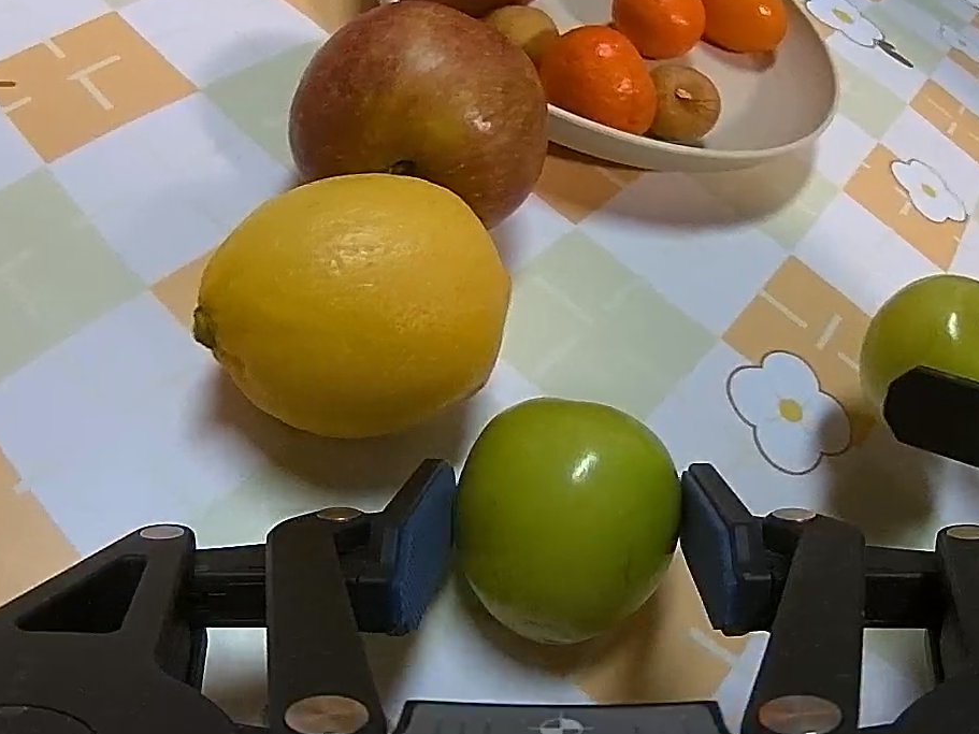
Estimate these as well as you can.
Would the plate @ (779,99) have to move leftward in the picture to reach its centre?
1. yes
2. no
1
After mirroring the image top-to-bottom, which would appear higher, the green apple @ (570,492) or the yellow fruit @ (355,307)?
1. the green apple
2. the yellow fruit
1
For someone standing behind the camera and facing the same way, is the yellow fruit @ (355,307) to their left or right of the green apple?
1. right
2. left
2
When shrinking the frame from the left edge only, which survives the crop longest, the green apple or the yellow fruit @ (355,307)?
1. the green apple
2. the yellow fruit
1
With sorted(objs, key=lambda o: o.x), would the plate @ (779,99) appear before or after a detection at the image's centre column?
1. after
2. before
1
